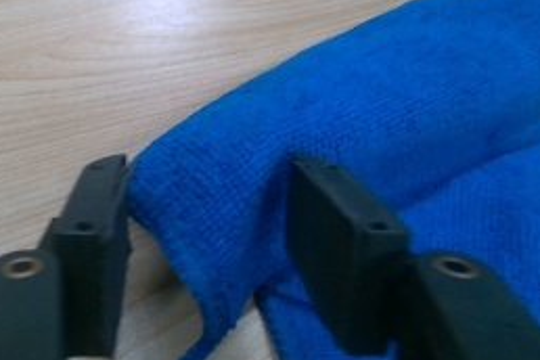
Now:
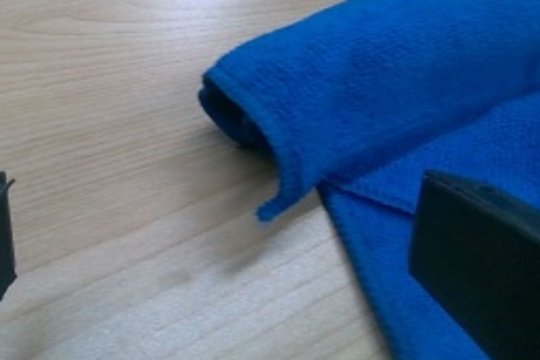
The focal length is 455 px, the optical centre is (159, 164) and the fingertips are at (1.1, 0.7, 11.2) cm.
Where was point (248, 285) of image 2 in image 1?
out of view
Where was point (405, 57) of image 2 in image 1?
[351, 149]
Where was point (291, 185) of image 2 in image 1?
[218, 327]
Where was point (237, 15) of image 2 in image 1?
[170, 64]
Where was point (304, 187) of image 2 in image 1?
[234, 322]
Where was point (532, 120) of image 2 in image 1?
[494, 196]
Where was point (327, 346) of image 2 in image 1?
out of view
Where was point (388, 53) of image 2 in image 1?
[330, 146]
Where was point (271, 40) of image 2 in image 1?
[190, 134]
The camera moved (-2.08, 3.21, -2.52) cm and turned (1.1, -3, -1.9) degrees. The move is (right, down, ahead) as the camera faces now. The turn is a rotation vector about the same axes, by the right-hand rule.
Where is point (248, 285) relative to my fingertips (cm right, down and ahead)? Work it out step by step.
Match in image 1: out of view, so can't triangulate
Depth ≈ 13.4 cm
Right of the camera = (x − centre x) × depth ÷ focal length = (248 − 159) × 13.4 ÷ 455 = 2.6 cm
Down from the camera = (y − centre y) × depth ÷ focal length = (285 − 164) × 13.4 ÷ 455 = 3.6 cm
From the fingertips = (right, down, depth) − fingertips = (2.6, 3.6, 13.4) − (1.1, 0.7, 11.2) = (1.5, 2.9, 2.2) cm
Between the fingers? no
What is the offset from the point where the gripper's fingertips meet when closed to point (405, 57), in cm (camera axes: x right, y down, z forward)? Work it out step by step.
Match in image 1: (351, 149)
Lens distortion: small
Without the rotation = (351, 149) rotated by (-1.1, 3, 1.9) degrees = (380, 164)
Disparity in y = 164 − 57 = 107 px
Pixels from centre = 164 − 164 = 0 px
Depth = (focal length × move down − pixels from centre × move ahead) ÷ disparity = (455 × 3.21 − 0 × (-2.52)) ÷ 107 = (1460.55 − 0) ÷ 107 = 1460.55 ÷ 107 = 13.7 cm
Right of the camera = (x − centre x) × depth ÷ focal length = (405 − 159) × 13.7 ÷ 455 = 7.4 cm
Down from the camera = (y − centre y) × depth ÷ focal length = (57 − 164) × 13.7 ÷ 455 = -3.2 cm
From the fingertips = (right, down, depth) − fingertips = (7.4, -3.2, 13.7) − (1.1, 0.7, 11.2) = (6.3, -3.9, 2.5) cm
Between the fingers? no
